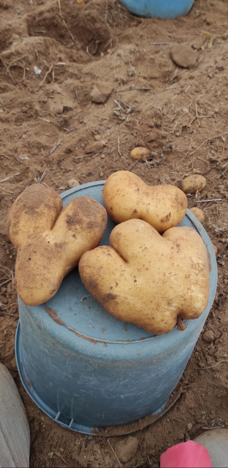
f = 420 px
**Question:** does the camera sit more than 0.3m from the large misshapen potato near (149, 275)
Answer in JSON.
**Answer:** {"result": true}

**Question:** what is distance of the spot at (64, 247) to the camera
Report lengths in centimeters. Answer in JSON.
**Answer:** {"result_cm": 49.5}

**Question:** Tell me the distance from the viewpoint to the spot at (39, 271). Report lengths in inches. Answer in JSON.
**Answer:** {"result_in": 18.7}

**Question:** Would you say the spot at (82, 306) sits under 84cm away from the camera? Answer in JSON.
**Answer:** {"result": true}

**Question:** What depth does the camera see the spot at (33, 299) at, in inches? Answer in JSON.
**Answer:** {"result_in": 18.7}

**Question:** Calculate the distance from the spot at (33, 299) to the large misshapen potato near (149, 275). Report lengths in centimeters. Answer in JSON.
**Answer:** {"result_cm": 13.4}

